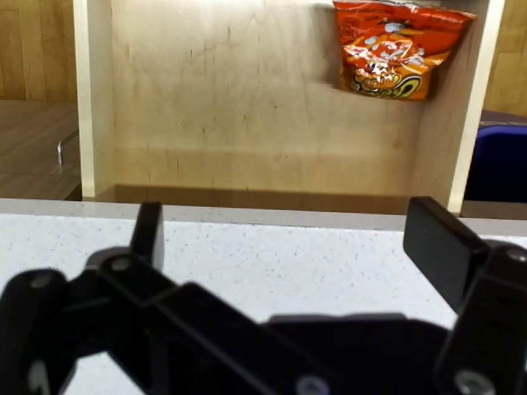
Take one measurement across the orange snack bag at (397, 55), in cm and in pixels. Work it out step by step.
Real size ≈ 9.0 cm
Edges: (392, 98), (404, 3)
Size in the image = sqrt((404 - 392)^2 + (98 - 3)^2) = 96 px
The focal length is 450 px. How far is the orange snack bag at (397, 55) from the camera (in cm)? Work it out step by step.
Distance = focal length * real size / size in the image = 450 * 9.0 / 96 = 42.2 cm
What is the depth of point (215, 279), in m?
0.396
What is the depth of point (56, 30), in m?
1.174
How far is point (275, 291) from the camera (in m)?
0.396
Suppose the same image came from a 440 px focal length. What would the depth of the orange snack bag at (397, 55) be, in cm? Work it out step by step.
Distance = focal length * real size / size in the image = 440 * 9.0 / 96 = 41.2 cm
